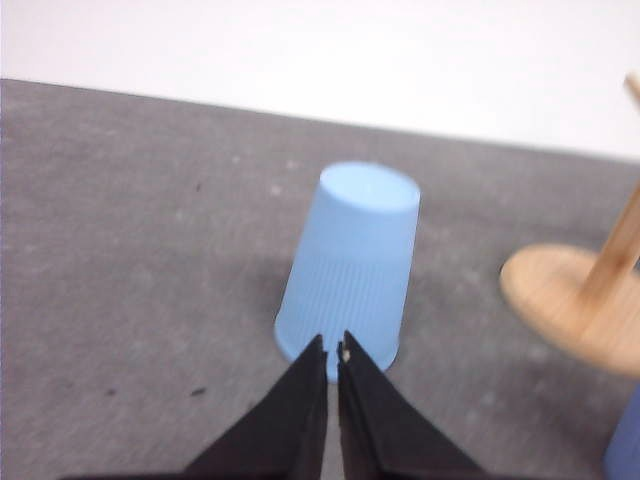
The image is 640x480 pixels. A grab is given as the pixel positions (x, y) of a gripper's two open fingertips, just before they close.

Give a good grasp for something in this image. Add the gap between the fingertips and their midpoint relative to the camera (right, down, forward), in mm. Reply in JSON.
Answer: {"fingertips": [[287, 223], [428, 253]], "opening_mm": 82, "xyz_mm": [14, -1, 259]}

